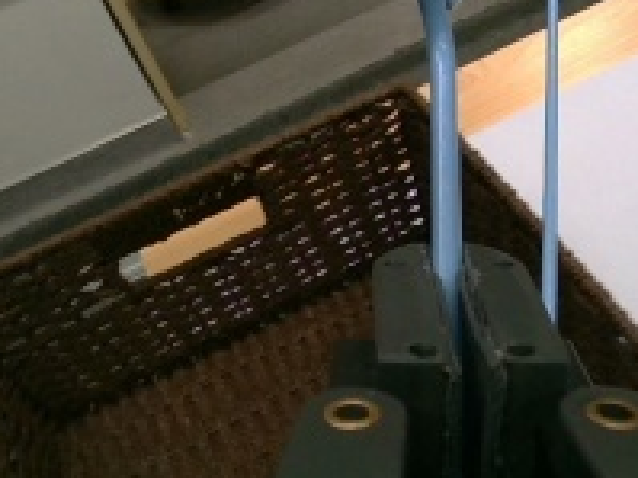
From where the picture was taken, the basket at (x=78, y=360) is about 385 millimeters away.
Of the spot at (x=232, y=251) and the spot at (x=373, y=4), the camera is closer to the spot at (x=232, y=251).
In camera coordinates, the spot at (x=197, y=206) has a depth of 355 millimeters.
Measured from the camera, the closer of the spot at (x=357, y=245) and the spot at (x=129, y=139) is the spot at (x=357, y=245).
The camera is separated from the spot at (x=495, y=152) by 475 millimeters.
